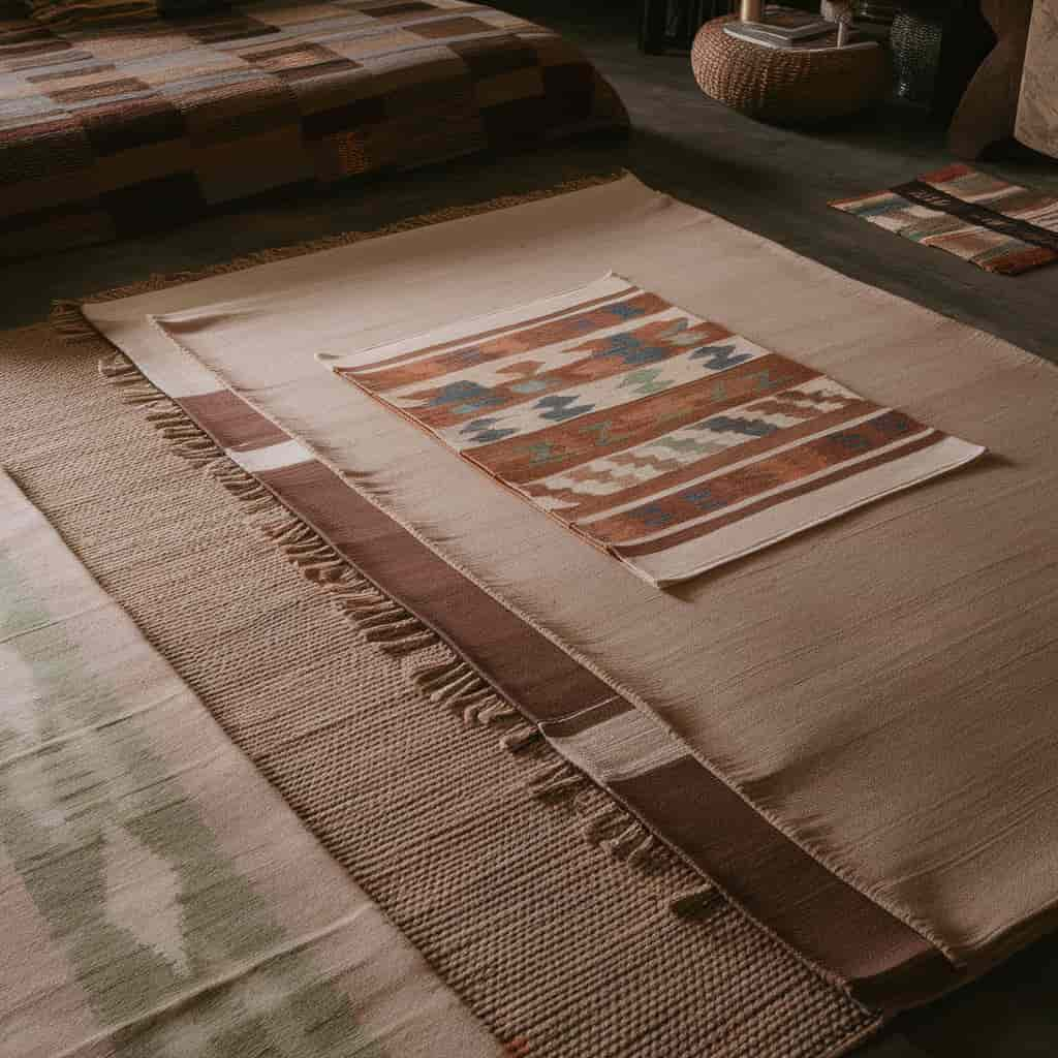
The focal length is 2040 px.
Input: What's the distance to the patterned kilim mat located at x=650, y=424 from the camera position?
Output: It's 334.1 cm away.
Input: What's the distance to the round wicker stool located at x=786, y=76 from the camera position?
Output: It's 474.7 cm away.
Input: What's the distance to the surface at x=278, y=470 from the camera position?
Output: It's 325.5 cm away.
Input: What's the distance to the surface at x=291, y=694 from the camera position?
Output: It's 279.0 cm away.
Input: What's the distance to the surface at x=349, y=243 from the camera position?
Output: It's 411.2 cm away.
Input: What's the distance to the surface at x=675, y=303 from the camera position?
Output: It's 377.8 cm away.
